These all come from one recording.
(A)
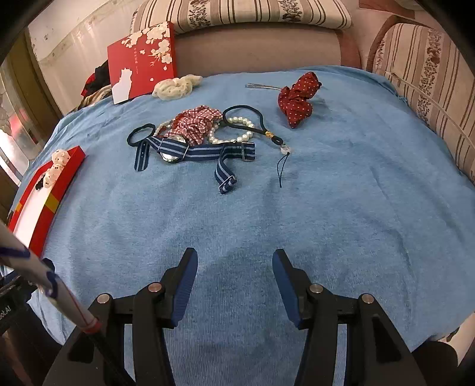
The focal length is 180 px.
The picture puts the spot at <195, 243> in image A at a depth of 0.152 m.
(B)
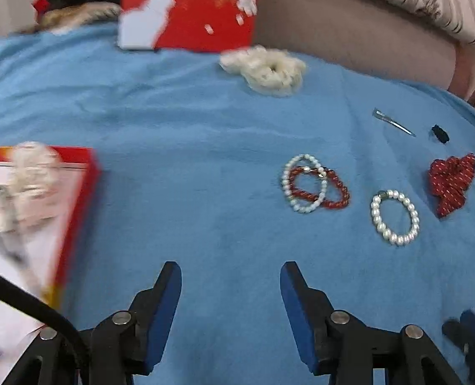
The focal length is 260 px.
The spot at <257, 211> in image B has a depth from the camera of 0.227 m.
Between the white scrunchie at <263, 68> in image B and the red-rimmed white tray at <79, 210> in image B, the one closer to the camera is the red-rimmed white tray.
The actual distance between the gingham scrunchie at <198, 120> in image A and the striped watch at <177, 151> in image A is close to 0.053 m.
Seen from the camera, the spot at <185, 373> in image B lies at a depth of 0.141 m.
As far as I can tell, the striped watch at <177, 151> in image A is 0.216 m from the camera.
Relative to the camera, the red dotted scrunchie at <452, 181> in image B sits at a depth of 0.242 m.
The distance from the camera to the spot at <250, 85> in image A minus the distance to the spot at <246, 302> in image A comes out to 0.215 m.
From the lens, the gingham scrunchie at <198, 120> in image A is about 0.224 m away.
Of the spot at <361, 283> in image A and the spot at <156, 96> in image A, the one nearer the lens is the spot at <361, 283> in image A.
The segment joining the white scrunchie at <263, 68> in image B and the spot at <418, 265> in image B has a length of 0.310 m.
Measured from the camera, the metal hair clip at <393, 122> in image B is 0.344 m away.
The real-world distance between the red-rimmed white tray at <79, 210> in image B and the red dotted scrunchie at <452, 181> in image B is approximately 0.410 m.
